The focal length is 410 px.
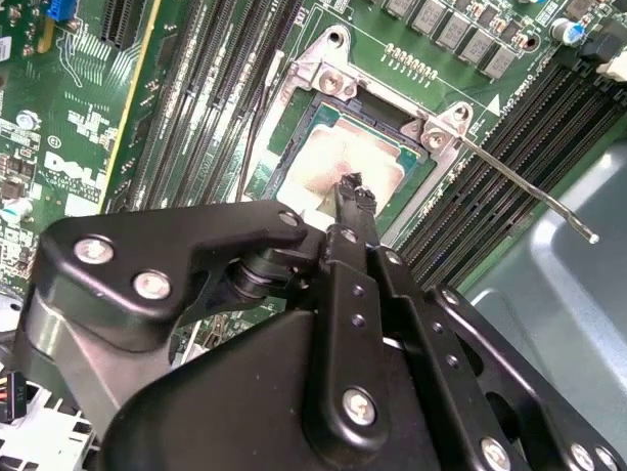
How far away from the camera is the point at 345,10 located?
0.137 metres

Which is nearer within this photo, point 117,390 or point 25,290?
point 117,390

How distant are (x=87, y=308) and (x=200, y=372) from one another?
21 millimetres

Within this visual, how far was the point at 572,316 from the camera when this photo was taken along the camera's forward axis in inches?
6.01

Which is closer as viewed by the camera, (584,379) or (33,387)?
(584,379)

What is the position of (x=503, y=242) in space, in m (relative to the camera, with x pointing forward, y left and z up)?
(0.189, -0.089, -0.003)

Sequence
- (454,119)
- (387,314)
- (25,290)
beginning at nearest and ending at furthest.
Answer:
(387,314) < (454,119) < (25,290)

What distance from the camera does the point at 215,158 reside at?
0.544 feet

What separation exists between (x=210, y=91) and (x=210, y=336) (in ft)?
0.416

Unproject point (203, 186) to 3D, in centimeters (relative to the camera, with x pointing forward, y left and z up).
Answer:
(17.3, 4.7, 2.1)

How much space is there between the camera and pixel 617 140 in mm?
163

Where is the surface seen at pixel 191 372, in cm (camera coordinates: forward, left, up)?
(6.3, 1.9, -2.1)

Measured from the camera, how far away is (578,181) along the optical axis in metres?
0.173

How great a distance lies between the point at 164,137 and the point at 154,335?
0.112 m

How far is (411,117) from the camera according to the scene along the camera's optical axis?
156 millimetres

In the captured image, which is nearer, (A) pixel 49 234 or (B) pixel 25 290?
(A) pixel 49 234

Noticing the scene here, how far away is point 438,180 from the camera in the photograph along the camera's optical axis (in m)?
0.172

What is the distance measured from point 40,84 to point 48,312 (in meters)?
0.124

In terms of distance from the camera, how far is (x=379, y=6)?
13.5 cm

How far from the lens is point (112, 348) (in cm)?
6.7

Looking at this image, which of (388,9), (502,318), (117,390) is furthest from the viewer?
(502,318)

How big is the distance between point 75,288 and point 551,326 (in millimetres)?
164

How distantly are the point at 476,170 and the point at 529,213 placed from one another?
0.038 meters
